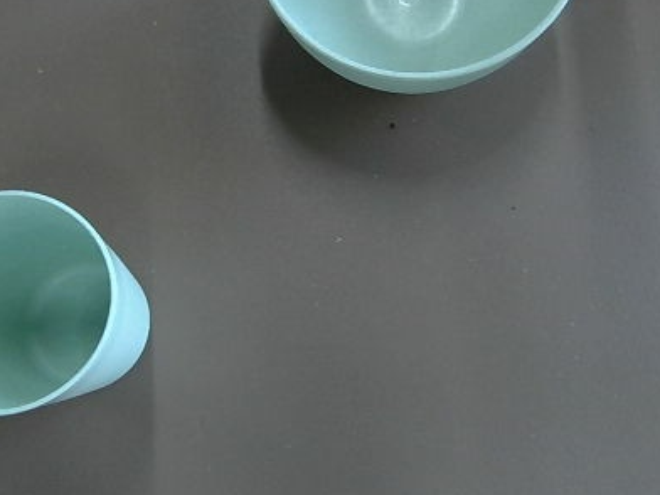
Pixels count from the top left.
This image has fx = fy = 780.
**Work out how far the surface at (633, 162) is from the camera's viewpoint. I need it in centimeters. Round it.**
35 cm.

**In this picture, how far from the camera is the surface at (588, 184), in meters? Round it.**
0.35 m.

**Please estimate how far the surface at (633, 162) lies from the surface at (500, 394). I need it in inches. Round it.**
5 in.

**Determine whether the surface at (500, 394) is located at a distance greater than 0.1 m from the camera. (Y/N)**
Y.

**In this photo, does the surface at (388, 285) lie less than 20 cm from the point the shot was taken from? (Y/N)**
N.

